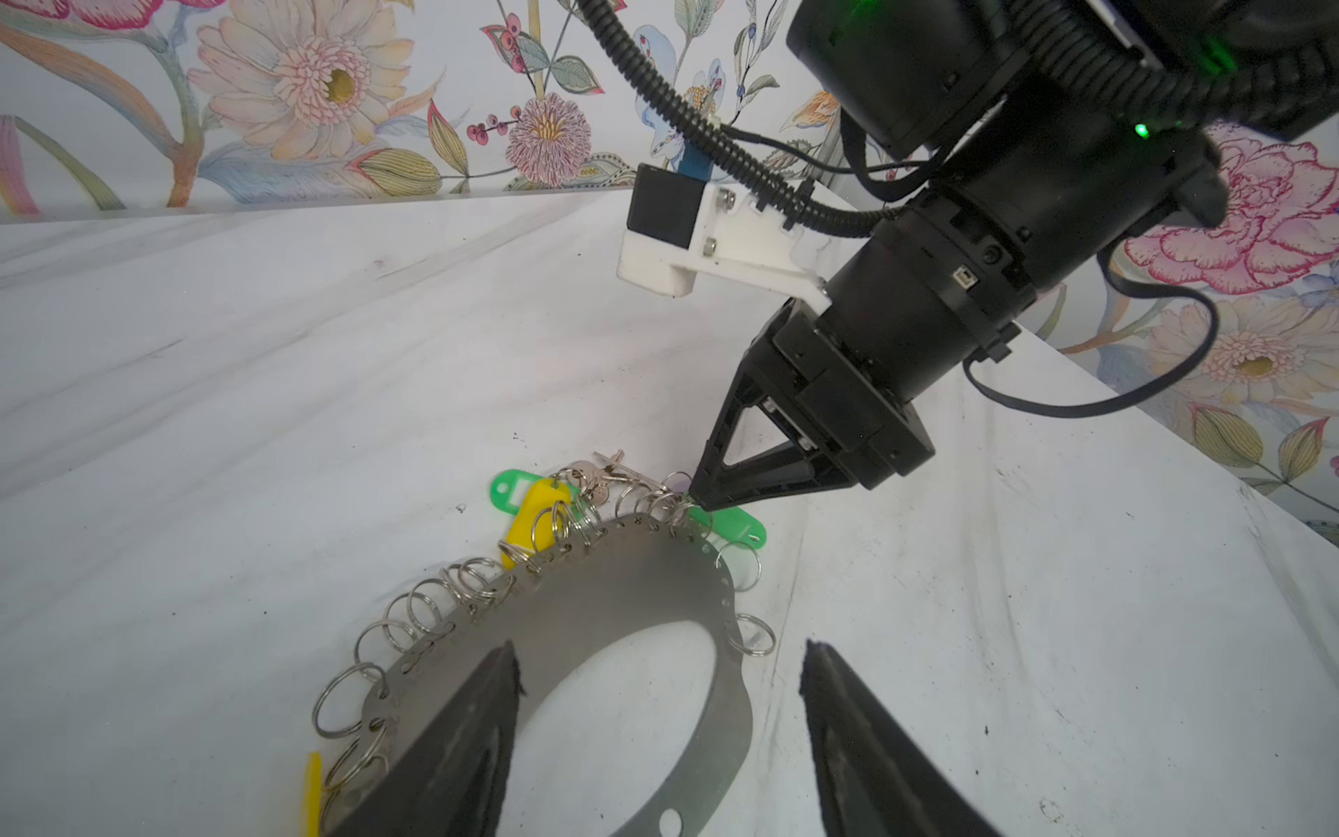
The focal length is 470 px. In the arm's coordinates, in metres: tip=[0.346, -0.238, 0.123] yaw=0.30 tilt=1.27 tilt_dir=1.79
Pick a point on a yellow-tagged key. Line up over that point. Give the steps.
Yellow-tagged key: pixel (541, 495)
Spot straight below the gripper: (581, 788)
Error right in the image ≈ -0.034 m
Error up in the image ≈ 0.112 m
Image right, in the arm's axes = (cos(yaw), sin(yaw)) = (cos(0.30), sin(0.30)) = (0.955, 0.296)
Image up, in the arm's axes = (-sin(yaw), cos(yaw)) = (-0.296, 0.955)
Move = error right × image right + error up × image up = -0.034 × (0.955, 0.296) + 0.112 × (-0.296, 0.955) = (-0.066, 0.097) m
New position = tip + move = (0.346, -0.238) + (-0.066, 0.097) = (0.280, -0.141) m
Length of the move = √((-0.066)² + 0.097²) = 0.117 m
Lined up to begin with (within 0.02 m)? 0.117 ≥ 0.02, so no
